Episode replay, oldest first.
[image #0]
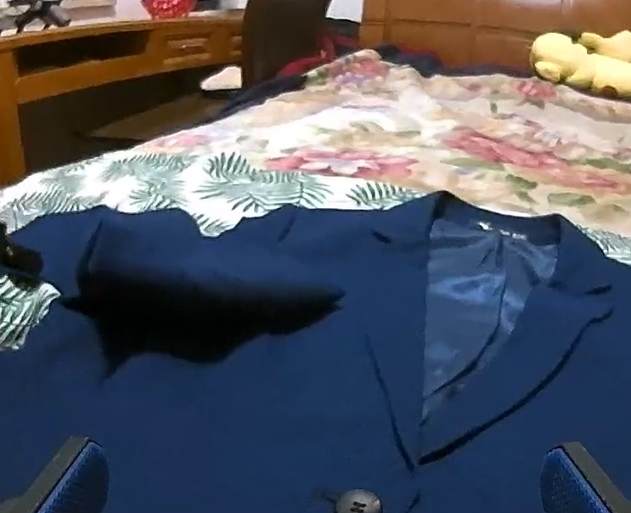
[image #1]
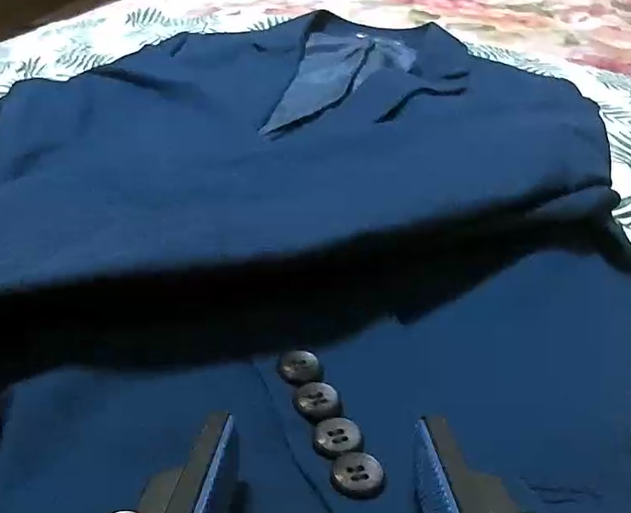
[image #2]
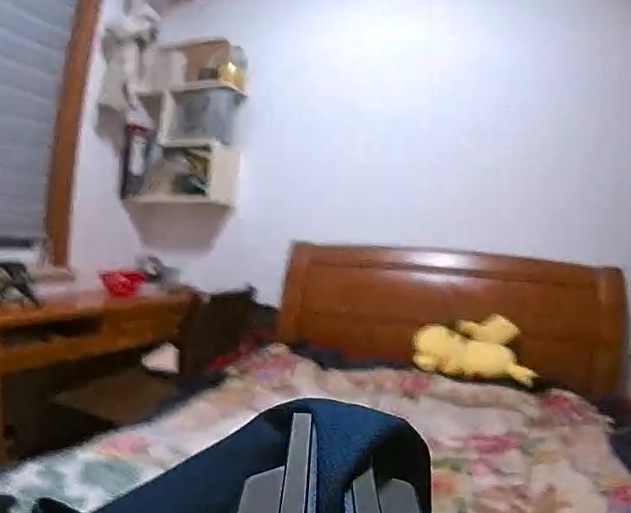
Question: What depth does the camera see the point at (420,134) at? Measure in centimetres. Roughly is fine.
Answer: 226 cm from the camera.

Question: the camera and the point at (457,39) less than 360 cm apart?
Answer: Yes.

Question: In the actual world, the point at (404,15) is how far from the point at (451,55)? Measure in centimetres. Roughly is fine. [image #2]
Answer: Best guess: 31 cm.

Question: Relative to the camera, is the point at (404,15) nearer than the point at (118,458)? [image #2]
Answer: No.

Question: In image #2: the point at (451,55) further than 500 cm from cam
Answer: No.

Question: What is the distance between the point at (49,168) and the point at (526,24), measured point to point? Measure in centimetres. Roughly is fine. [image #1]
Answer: Somewhere around 73 cm.

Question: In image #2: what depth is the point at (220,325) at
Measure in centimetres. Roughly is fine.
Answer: It's about 185 cm away.

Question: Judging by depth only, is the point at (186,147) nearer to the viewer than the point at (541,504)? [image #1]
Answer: No.

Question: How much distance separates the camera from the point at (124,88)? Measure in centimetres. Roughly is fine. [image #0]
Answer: Approximately 156 cm.

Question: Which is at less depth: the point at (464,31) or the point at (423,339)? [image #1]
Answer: That's the point at (423,339).

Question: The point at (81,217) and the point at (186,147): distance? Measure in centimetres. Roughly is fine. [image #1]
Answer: roughly 11 cm

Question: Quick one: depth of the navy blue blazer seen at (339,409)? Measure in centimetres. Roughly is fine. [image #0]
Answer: Its depth is about 26 cm.

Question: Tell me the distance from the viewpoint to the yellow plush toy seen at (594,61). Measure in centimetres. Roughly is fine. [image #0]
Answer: 137 cm.

